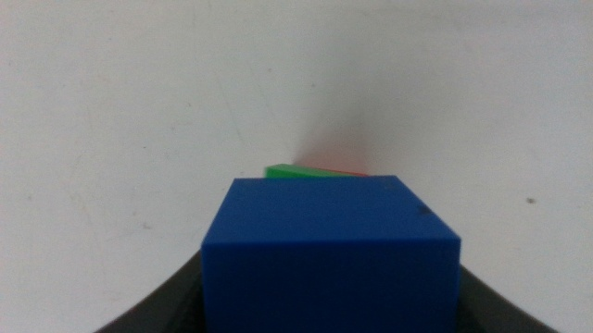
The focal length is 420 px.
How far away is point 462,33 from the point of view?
263 mm

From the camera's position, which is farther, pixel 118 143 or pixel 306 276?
pixel 118 143

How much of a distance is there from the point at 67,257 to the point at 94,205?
0.039m

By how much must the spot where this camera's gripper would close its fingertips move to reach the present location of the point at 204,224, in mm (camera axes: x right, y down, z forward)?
(-63, 4, 153)

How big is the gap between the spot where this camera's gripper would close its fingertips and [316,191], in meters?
0.033

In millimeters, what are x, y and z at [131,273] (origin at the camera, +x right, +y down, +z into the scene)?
(-104, 68, 274)

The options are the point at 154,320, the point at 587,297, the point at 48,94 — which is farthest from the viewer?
the point at 48,94

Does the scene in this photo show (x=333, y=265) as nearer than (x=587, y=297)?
Yes

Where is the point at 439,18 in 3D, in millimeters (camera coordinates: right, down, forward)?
(94, -95, 264)

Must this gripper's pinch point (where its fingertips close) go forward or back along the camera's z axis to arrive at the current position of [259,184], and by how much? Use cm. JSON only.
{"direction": "forward", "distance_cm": 3.5}

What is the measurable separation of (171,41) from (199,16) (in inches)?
0.96

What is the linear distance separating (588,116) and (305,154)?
0.575 feet

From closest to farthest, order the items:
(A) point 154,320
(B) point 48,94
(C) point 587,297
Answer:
(A) point 154,320 < (C) point 587,297 < (B) point 48,94

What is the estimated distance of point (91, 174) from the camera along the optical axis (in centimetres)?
27.6

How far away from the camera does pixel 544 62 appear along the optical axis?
10.21 inches

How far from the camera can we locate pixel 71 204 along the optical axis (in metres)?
0.277

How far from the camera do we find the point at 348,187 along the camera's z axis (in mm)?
146

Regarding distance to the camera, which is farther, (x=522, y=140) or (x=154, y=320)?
(x=522, y=140)

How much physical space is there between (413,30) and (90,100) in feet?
0.703

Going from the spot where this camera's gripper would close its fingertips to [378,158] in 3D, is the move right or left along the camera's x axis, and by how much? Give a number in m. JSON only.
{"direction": "right", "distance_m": 0.048}

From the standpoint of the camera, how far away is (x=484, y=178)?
26.1cm

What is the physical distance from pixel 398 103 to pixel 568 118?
10.3cm

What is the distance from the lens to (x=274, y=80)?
0.271m

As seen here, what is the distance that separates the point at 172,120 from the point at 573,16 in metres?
0.260

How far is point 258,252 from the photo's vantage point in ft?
0.313

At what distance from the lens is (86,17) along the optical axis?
0.916 feet

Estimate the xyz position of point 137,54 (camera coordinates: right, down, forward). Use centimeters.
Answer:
(-10.0, -7.5, 27.6)
